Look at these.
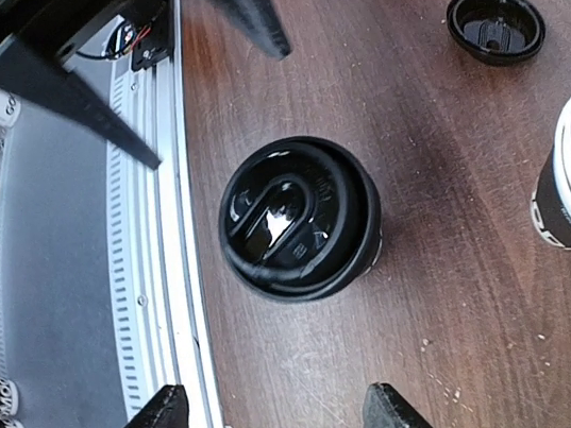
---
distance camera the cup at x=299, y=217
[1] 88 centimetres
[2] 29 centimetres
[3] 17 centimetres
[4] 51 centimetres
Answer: [3]
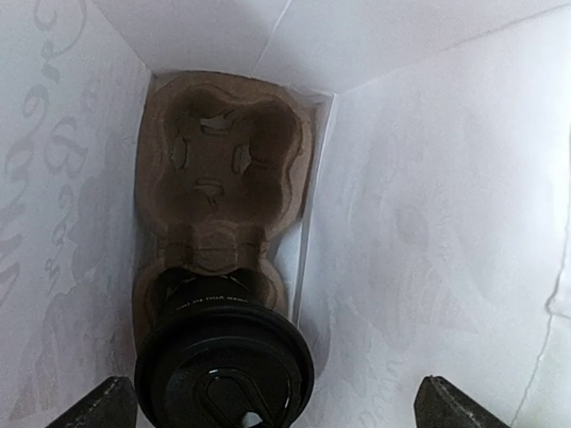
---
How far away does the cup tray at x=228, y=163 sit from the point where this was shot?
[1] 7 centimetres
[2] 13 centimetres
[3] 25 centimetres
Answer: [3]
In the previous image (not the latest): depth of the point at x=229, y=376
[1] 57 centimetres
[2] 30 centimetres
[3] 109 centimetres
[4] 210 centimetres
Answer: [2]
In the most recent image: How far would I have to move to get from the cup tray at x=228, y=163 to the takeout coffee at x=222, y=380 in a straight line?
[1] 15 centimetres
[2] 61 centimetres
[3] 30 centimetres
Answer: [1]
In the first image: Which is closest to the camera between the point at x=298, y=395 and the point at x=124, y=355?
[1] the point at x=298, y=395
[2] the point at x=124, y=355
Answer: [1]
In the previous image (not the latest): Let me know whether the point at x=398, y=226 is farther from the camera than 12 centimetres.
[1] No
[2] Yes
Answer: [2]
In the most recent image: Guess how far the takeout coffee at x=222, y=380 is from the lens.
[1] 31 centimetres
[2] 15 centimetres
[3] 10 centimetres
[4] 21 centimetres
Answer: [2]
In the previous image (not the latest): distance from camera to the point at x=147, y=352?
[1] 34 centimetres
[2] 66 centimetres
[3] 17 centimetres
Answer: [1]
